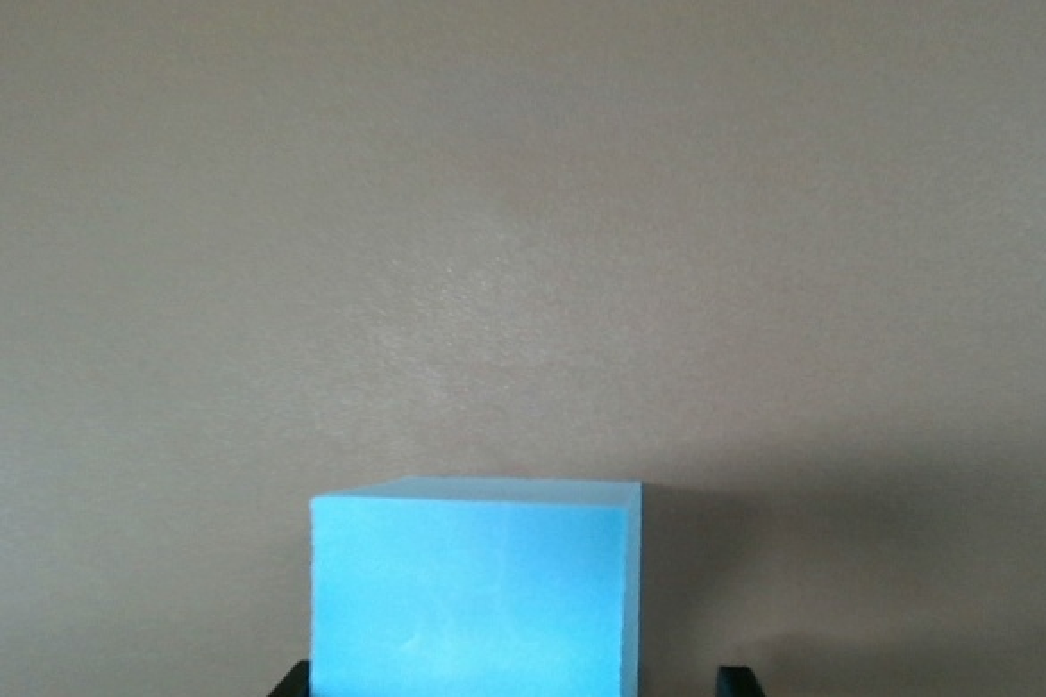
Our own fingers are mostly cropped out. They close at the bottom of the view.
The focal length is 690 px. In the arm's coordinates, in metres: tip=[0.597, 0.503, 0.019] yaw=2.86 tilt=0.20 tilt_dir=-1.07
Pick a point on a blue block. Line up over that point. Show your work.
Blue block: at (478, 599)
Spot straight below the gripper: (531, 683)
Offset right in the image ≈ -0.003 m
Offset up in the image ≈ 0.027 m
Image right, in the arm's axes = (cos(yaw), sin(yaw)) = (cos(2.86), sin(2.86)) = (-0.961, 0.278)
Image up, in the arm's axes = (-sin(yaw), cos(yaw)) = (-0.278, -0.961)
Move = offset right × image right + offset up × image up = -0.003 × (-0.961, 0.278) + 0.027 × (-0.278, -0.961) = (-0.005, -0.027) m
New position = tip + move = (0.597, 0.503) + (-0.005, -0.027) = (0.592, 0.476) m
Length of the move = √((-0.005)² + (-0.027)²) = 0.027 m
Lined up before moving (within 0.02 m)? 0.027 ≥ 0.02, so no
